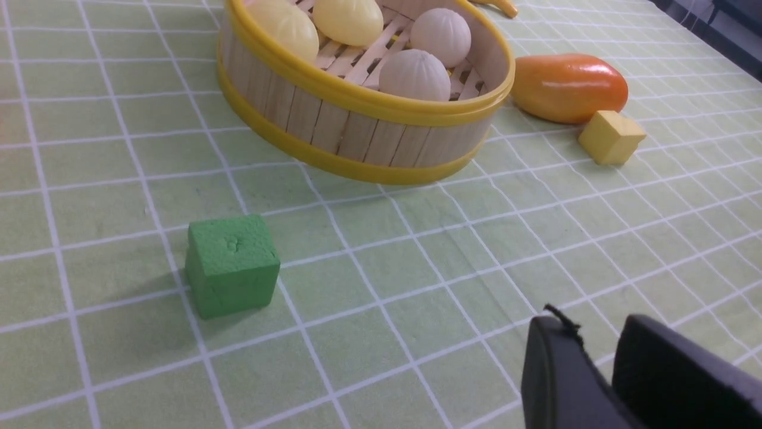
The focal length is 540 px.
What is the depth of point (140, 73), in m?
0.368
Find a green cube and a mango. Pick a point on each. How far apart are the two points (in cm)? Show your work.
Green cube: pixel (231, 257), depth ~ 24.8 cm
Mango: pixel (570, 85), depth ~ 47.7 cm
Offset across the image ~ 27.1 cm
Depth offset = 47.7 - 24.8 = 22.9 cm
Distance = sqrt(offset across the image**2 + depth offset**2) = sqrt(27.1**2 + 22.9**2) = 35.5 cm
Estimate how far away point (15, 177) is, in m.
0.280
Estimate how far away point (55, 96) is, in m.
0.329
